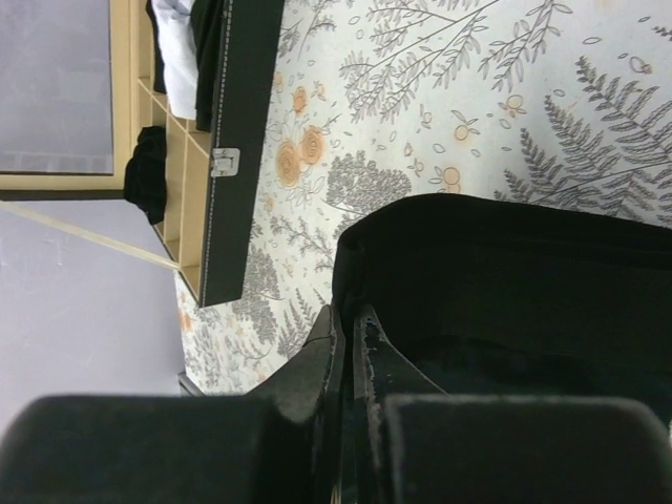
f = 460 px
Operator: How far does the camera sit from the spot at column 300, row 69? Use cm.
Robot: 35.5 cm
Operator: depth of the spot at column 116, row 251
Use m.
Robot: 0.695 m
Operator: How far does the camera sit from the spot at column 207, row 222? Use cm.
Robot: 43.1 cm
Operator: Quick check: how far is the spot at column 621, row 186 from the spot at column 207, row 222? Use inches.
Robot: 13.6 in
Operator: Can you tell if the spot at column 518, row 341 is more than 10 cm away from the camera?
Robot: yes
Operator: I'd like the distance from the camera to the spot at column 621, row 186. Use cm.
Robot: 18.1 cm
